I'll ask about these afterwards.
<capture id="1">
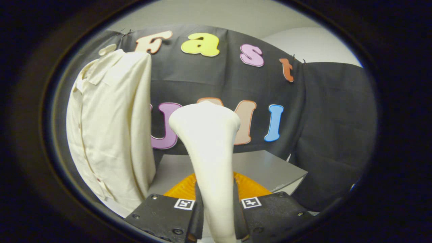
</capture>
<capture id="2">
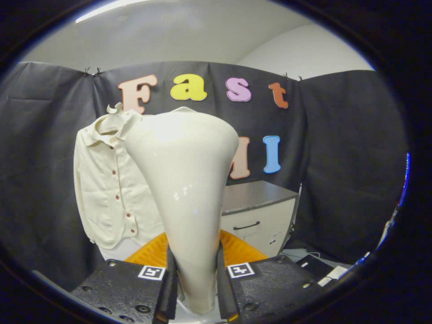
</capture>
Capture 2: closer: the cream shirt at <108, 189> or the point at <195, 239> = the point at <195, 239>
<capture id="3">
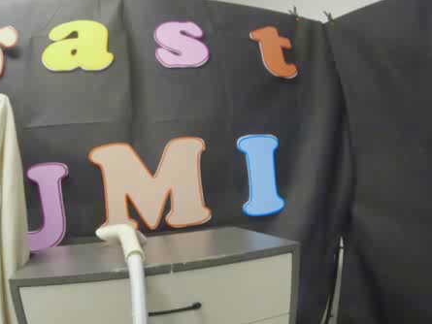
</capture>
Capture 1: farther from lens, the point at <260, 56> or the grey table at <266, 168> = the point at <260, 56>
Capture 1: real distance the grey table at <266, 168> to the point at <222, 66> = 64.6 cm
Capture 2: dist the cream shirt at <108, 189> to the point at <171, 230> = 49.0 cm
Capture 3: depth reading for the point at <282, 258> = 59.2 cm
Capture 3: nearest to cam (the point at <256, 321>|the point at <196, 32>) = the point at <256, 321>
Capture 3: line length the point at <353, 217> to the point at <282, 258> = 78.5 cm
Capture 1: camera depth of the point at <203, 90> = 54.9 cm
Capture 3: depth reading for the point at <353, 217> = 123.3 cm
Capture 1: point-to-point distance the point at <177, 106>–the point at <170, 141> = 21.8 cm
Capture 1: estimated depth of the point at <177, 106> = 51.3 cm
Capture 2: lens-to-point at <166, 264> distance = 7.0 cm
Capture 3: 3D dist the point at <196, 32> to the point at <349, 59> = 66.9 cm
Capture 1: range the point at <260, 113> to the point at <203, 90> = 40.3 cm
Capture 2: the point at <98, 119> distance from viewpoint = 42.5 cm
